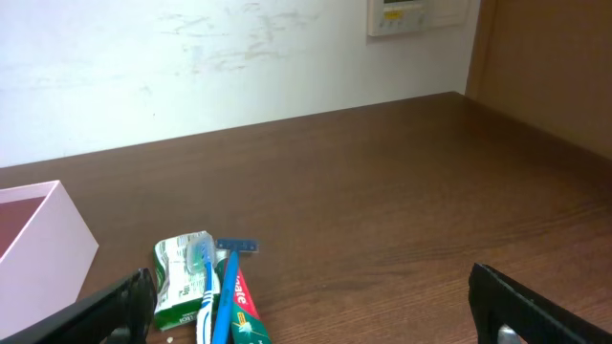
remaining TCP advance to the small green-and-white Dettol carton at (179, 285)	5.1 in
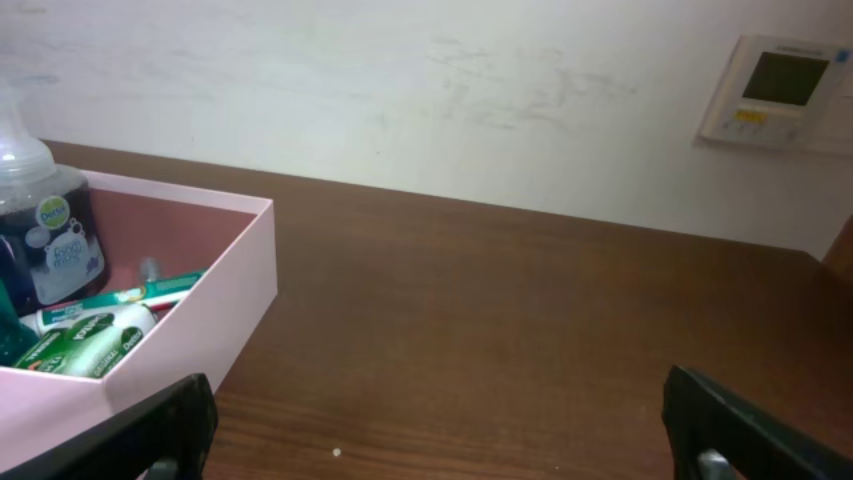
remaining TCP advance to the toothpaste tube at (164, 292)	8.5 in
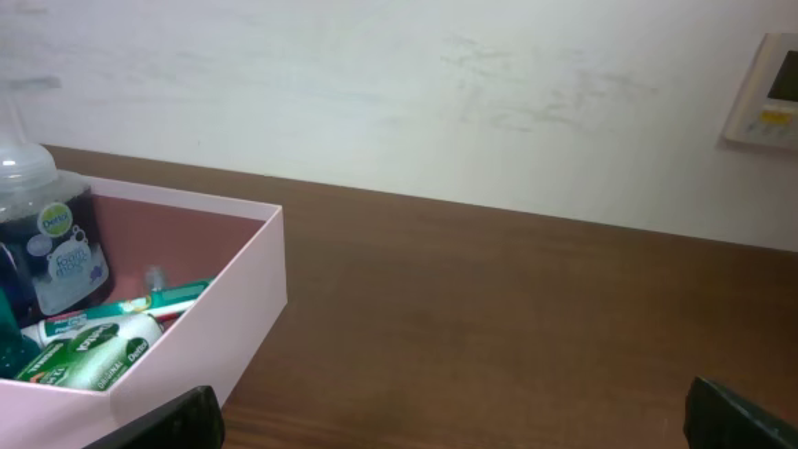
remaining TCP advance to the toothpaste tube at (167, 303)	8.4 in
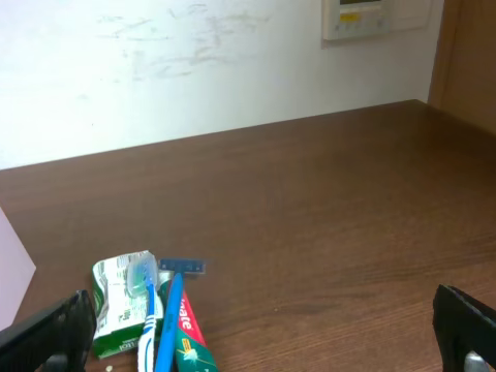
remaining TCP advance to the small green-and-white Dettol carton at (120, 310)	5.0 in
